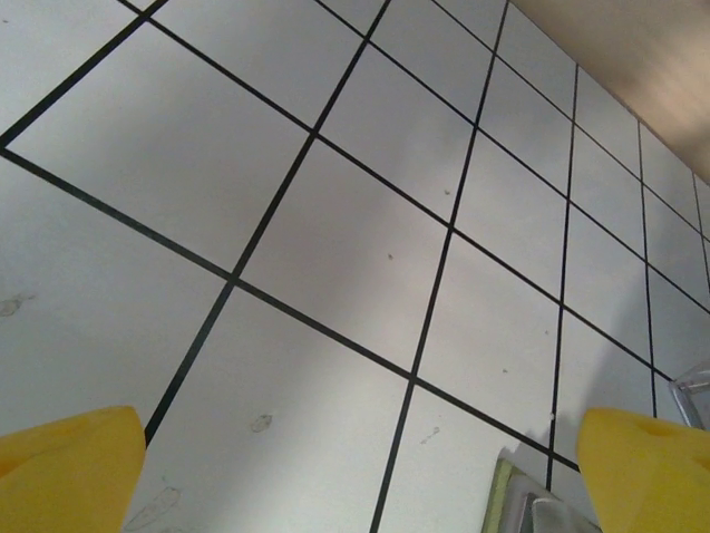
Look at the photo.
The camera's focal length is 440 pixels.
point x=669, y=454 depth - 2.8 in
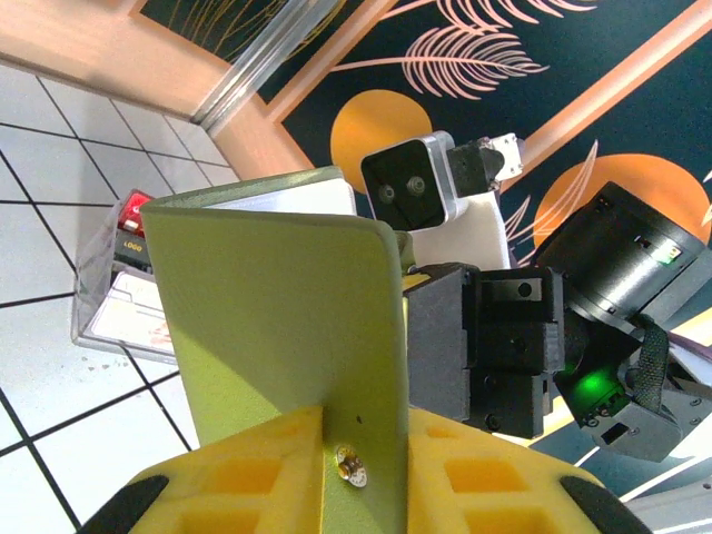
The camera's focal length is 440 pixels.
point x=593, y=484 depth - 2.4 in
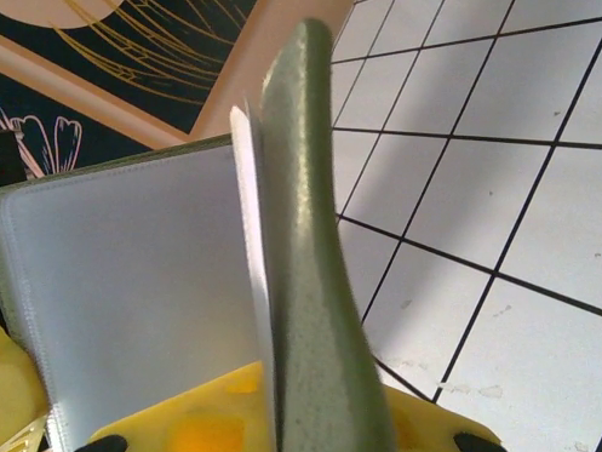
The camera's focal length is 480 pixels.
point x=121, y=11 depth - 24.9 in
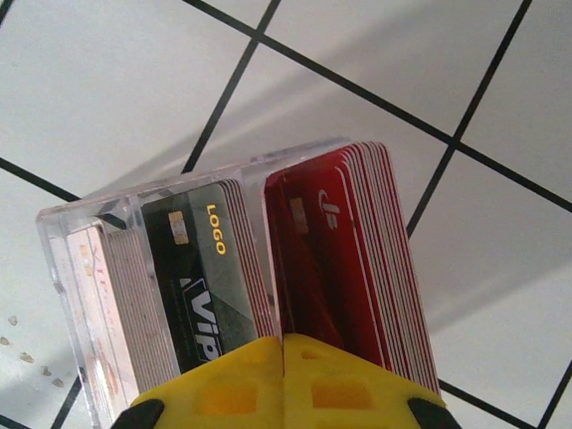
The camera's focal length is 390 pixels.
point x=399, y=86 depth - 6.9 in
